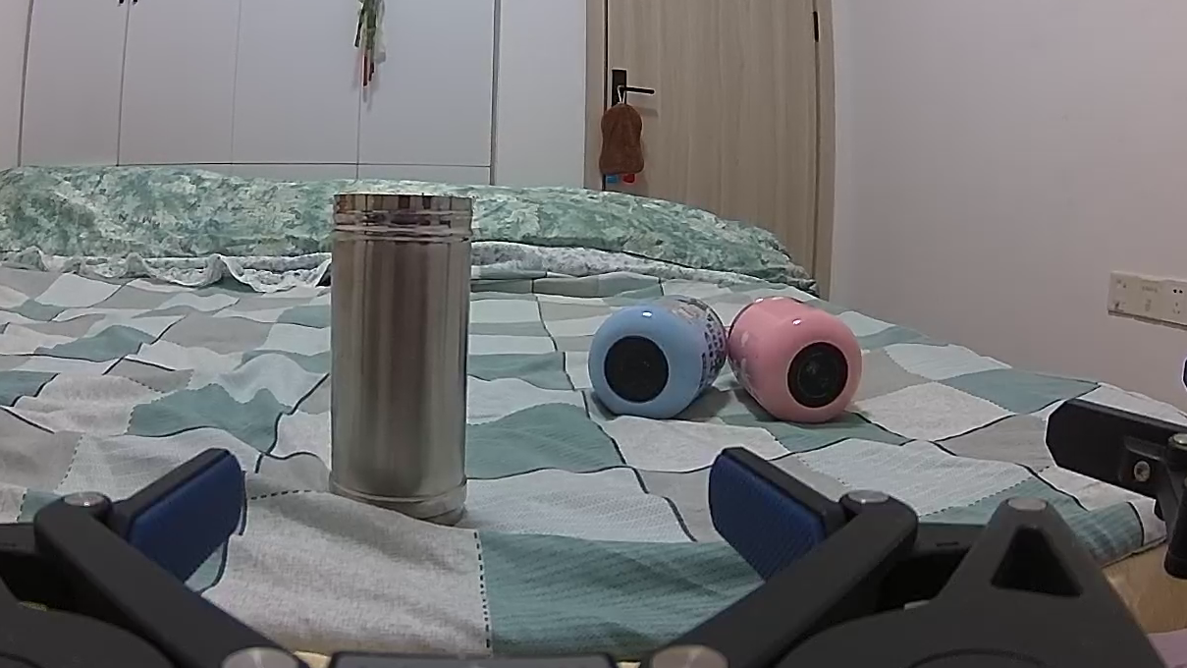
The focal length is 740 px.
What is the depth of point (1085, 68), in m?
1.232
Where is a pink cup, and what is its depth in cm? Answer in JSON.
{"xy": [801, 361], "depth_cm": 46.5}
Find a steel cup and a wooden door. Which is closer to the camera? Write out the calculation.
Steel cup: at (396, 356), depth ≈ 30.7 cm
Wooden door: at (718, 31), depth ≈ 237.5 cm
Compare the depths: 30.7 < 237.5
Closer: steel cup
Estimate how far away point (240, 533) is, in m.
0.271
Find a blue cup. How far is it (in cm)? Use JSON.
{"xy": [654, 356], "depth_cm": 48.0}
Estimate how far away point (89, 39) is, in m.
2.274
